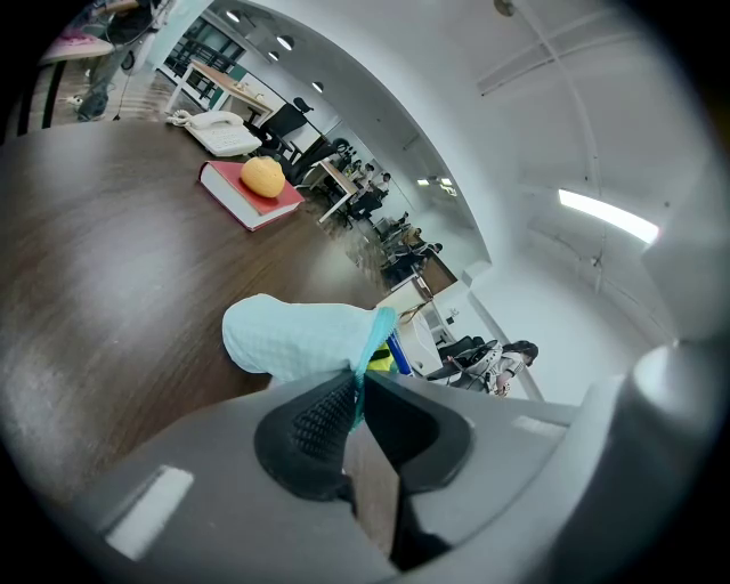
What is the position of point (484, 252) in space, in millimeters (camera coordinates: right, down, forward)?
(2480, -740, 2948)

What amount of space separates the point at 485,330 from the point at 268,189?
3237mm

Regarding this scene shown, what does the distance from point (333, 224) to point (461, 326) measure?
3.091m

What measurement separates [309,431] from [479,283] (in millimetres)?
3781

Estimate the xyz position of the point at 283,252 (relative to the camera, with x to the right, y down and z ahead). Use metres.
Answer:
(-0.172, -0.083, 0.361)

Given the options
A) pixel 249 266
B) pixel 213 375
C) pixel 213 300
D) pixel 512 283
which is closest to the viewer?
pixel 213 375

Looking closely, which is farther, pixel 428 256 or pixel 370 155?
pixel 370 155

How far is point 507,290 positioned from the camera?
247.7cm

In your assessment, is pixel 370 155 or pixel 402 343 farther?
pixel 370 155

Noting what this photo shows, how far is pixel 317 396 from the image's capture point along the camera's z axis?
7.2 cm

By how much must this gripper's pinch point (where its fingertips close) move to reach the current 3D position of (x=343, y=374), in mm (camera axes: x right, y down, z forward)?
(-18, -2, -13)

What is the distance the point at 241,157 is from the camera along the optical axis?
0.404 m

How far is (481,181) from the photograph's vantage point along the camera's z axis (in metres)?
2.126

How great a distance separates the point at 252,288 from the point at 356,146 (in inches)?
243.71

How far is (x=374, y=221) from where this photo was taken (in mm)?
5406

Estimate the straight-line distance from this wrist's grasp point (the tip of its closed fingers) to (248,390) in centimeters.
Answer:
16.1

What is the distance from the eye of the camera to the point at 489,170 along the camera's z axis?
78.96 inches

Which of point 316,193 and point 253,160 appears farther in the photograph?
point 316,193

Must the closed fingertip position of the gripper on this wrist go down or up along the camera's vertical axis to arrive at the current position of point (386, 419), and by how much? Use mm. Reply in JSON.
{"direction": "down", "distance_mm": 21}

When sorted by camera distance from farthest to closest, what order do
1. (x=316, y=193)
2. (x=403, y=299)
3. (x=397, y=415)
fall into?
(x=316, y=193) → (x=403, y=299) → (x=397, y=415)

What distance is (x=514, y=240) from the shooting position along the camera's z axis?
2574 mm

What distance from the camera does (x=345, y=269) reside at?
0.585m

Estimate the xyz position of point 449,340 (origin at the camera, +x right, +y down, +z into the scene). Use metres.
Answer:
(1.511, 0.858, 2.623)

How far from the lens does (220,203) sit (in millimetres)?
268

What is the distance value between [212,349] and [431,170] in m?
6.273

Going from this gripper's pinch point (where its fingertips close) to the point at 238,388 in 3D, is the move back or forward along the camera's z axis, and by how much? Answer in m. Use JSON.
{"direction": "forward", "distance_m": 0.045}

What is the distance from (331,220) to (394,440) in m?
3.533
